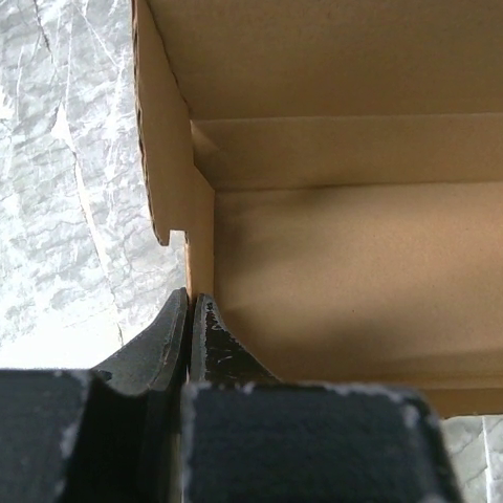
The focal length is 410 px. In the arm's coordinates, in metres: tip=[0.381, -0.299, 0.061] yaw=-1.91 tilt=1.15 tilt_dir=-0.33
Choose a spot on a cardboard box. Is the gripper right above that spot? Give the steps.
Cardboard box: at (347, 152)
Going straight down, the gripper lands at: (202, 317)
Gap right in the image ≈ 0.058 m
Gap up in the image ≈ 0.059 m
Image right, in the arm's axes = (cos(yaw), sin(yaw)) = (cos(-1.91), sin(-1.91)) = (-0.333, -0.943)
Image up, in the arm's axes = (-sin(yaw), cos(yaw)) = (0.943, -0.333)
Move = gap right × image right + gap up × image up = 0.058 × (-0.333, -0.943) + 0.059 × (0.943, -0.333) = (0.036, -0.074) m
Goal = tip + move = (0.381, -0.299) + (0.036, -0.074) = (0.417, -0.373) m
Length of the move = √(0.036² + (-0.074)²) = 0.082 m
Lined up (within 0.02 m)? 0.082 ≥ 0.02, so no
